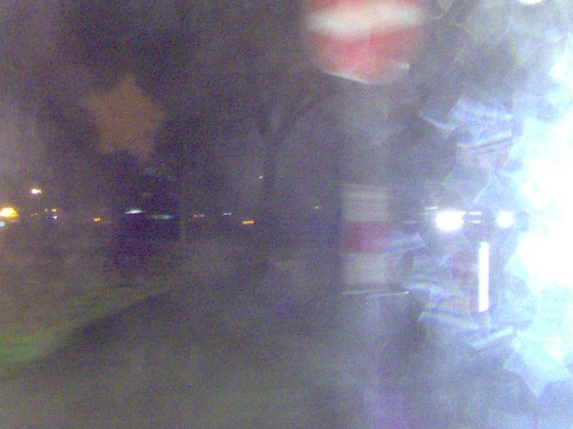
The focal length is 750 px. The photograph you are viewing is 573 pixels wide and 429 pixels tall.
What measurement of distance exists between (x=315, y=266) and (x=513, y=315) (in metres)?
11.5

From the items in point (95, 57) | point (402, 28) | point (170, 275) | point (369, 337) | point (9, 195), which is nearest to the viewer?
point (402, 28)

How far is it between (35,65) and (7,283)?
13643 millimetres

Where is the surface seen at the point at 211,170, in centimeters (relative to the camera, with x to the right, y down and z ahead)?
(-244, -137, 2394)

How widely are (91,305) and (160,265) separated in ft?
31.6

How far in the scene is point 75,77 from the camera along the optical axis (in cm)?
2873

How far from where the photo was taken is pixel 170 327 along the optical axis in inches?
386

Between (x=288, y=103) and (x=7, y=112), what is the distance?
11.7 meters

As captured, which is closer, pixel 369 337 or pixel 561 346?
pixel 561 346

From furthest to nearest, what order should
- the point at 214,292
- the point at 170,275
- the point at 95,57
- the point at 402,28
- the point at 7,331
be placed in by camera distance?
the point at 95,57 > the point at 170,275 > the point at 214,292 > the point at 7,331 > the point at 402,28

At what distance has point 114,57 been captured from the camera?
26.6m

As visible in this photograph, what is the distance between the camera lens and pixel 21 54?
25370 millimetres

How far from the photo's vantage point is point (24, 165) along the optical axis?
2653 centimetres

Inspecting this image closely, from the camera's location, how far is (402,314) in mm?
12144

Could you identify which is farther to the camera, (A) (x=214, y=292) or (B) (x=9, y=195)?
(B) (x=9, y=195)

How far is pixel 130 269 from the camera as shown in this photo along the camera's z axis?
64.6 ft

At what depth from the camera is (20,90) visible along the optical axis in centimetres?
2564

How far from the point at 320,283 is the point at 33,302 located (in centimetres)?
717

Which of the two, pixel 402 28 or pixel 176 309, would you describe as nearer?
pixel 402 28

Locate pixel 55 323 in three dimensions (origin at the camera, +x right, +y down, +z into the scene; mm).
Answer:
(-3113, 1423, 9805)

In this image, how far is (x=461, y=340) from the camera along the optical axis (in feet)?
31.2

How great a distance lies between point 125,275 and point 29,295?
5077 millimetres

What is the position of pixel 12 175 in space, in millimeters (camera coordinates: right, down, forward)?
(-10707, -1477, 28185)
